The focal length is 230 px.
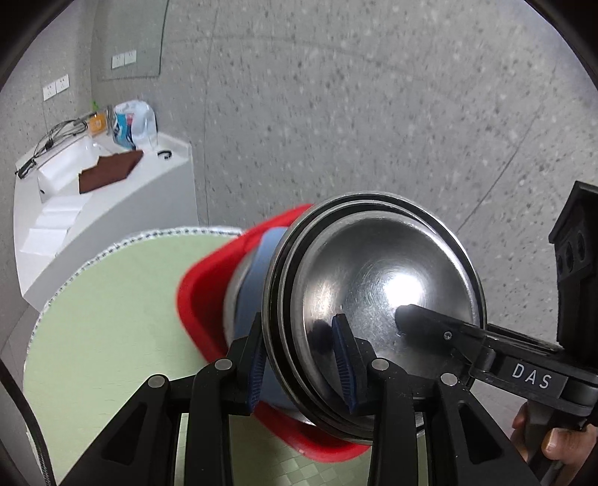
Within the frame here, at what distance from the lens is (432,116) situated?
0.192 meters

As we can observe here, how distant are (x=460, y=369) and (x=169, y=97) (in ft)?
2.097

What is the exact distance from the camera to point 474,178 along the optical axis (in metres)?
0.208

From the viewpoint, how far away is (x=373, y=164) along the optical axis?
0.278m

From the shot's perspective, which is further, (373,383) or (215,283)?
(215,283)

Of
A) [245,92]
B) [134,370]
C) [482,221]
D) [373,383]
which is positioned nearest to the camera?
[373,383]

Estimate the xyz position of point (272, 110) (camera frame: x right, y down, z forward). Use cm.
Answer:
(-4.1, -22.3, 29.3)

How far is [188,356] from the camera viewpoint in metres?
0.209

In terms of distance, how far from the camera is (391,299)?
0.135 m

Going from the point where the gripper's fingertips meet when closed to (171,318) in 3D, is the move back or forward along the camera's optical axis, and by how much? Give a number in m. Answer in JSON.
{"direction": "forward", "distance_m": 0.097}

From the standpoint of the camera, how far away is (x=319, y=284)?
0.122 meters

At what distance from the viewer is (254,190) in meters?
0.433

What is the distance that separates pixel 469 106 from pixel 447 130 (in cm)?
4.4

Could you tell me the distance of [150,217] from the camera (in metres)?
0.539

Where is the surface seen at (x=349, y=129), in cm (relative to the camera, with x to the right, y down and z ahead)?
(6.4, -16.8, 26.0)

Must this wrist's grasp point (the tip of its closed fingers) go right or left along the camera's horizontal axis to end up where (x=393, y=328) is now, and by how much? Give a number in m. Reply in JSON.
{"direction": "right", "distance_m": 0.059}

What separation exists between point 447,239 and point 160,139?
0.729 m

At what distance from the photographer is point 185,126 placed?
15.76 inches

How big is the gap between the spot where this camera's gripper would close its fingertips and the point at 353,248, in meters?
0.052

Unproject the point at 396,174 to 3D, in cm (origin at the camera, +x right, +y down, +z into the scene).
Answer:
(12.7, -11.1, 26.9)

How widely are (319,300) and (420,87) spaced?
0.826 feet

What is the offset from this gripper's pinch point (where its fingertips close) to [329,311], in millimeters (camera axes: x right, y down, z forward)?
(17, -6, -8)

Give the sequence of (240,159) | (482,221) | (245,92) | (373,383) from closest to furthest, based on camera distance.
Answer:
(373,383), (482,221), (245,92), (240,159)

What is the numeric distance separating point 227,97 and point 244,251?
29.8cm

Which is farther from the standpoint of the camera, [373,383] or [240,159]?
[240,159]

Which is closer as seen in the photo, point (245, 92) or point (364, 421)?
point (364, 421)

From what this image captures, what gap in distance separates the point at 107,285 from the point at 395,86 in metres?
0.432
